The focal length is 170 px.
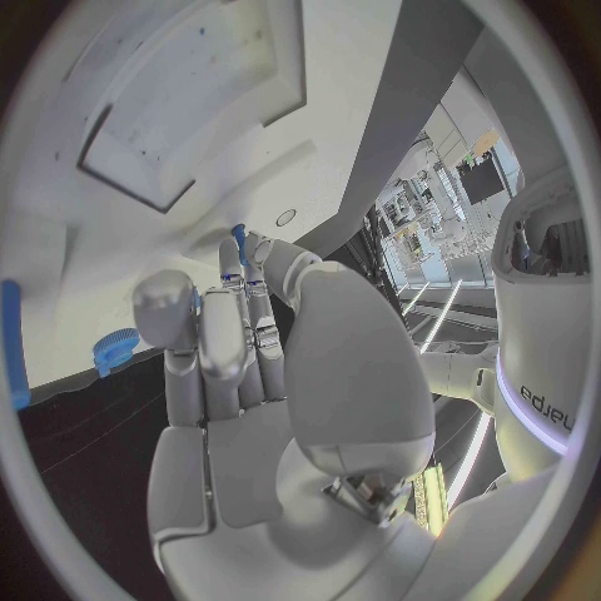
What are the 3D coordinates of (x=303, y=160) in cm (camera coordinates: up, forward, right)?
(7.8, 10.4, 0.6)

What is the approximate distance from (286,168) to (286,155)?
0.010 meters

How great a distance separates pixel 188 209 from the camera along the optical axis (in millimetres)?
80

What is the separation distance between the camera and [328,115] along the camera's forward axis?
0.252ft

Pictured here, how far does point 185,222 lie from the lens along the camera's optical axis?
87 millimetres

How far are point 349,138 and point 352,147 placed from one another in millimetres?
14

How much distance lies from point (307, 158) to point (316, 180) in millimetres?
36

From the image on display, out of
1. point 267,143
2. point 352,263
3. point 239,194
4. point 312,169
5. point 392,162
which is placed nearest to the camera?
point 267,143

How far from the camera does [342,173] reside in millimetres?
152

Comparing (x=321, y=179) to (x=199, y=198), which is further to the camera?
(x=321, y=179)

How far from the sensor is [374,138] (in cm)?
12.0

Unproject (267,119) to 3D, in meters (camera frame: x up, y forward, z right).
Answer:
(0.052, 0.047, -0.010)

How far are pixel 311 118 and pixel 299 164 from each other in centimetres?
3.2

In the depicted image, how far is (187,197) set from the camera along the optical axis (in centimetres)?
7.2

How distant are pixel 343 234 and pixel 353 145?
0.364m

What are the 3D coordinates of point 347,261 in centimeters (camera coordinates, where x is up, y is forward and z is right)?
(12.9, 67.6, 22.0)

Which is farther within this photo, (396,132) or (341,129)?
(396,132)

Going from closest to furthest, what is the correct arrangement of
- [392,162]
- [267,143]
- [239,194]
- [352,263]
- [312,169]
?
1. [267,143]
2. [239,194]
3. [312,169]
4. [392,162]
5. [352,263]

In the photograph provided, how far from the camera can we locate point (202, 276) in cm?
15.8

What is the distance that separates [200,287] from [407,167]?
2.991 meters

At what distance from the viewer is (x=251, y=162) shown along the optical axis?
0.261 feet

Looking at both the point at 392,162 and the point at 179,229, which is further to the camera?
the point at 392,162

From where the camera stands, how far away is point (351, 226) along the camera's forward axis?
419 millimetres
